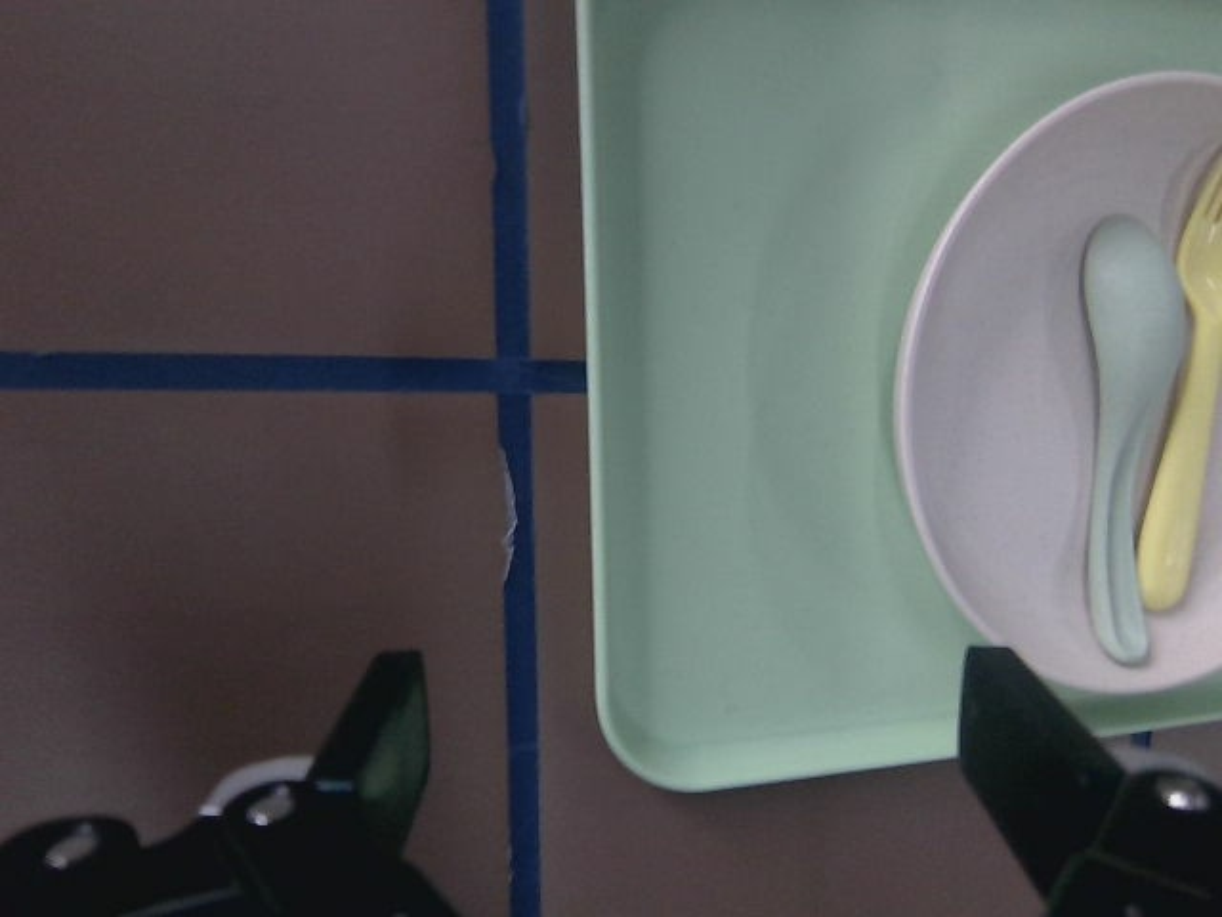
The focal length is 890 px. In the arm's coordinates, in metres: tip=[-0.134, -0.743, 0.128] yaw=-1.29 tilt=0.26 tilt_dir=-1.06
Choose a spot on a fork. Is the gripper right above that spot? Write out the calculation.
Fork: pixel (1173, 511)
Spot straight below the gripper: (581, 534)
Gap right in the picture: about 0.203 m
Gap up in the picture: about -0.004 m
Picture right, in the arm's axes = (cos(yaw), sin(yaw)) = (cos(-1.29), sin(-1.29)) = (0.277, -0.961)
Picture up, in the arm's axes = (-sin(yaw), cos(yaw)) = (0.961, 0.277)
Move = gap right * picture right + gap up * picture up = 0.203 * (0.277, -0.961) + (-0.004) * (0.961, 0.277) = (0.052, -0.196) m
New position = tip + move = (-0.134, -0.743) + (0.052, -0.196) = (-0.082, -0.939) m
Distance to move = sqrt(0.052^2 + (-0.196)^2) = 0.203 m
Lined up (within 0.02 m)? 0.203 >= 0.02, so no
